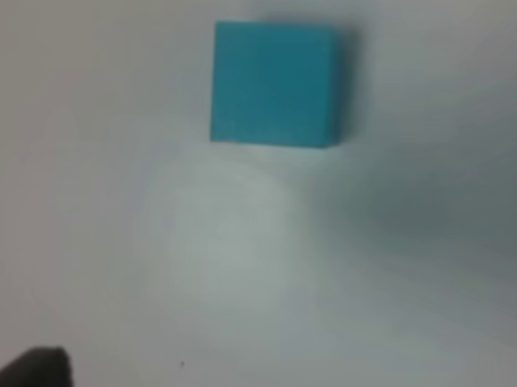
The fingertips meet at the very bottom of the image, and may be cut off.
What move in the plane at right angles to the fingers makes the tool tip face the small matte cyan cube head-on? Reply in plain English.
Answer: Relative to where the gripper currently aims, the small matte cyan cube lies 0.010 m left and 0.021 m up.
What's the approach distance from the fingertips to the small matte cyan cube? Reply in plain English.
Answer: In the gripper's forward direction, the gap from the tips to the small matte cyan cube measures 0.126 m.
